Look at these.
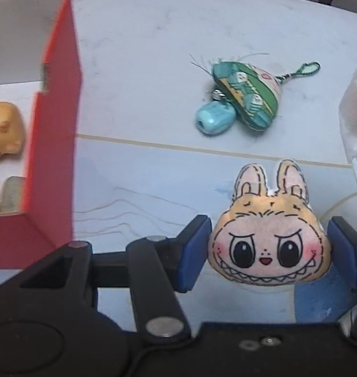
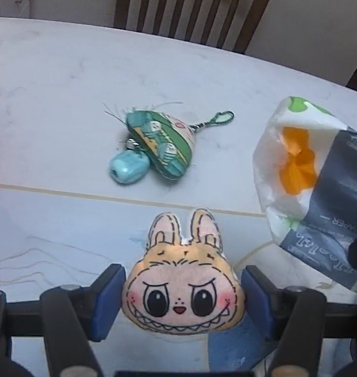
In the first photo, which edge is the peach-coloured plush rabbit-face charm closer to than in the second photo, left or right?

right

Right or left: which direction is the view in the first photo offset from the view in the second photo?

left

